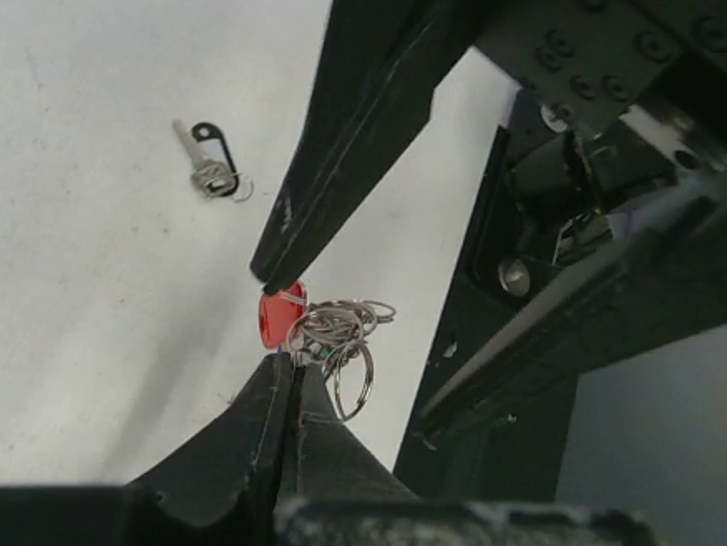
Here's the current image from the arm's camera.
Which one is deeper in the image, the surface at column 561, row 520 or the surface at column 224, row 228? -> the surface at column 224, row 228
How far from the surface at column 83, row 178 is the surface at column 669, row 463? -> 0.493 m
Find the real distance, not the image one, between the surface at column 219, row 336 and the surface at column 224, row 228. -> 0.066 m
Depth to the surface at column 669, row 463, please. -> 0.543 m
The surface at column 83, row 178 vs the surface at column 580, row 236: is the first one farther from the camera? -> no
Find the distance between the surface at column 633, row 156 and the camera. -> 0.411 m
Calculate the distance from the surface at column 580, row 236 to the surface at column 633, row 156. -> 0.140 m
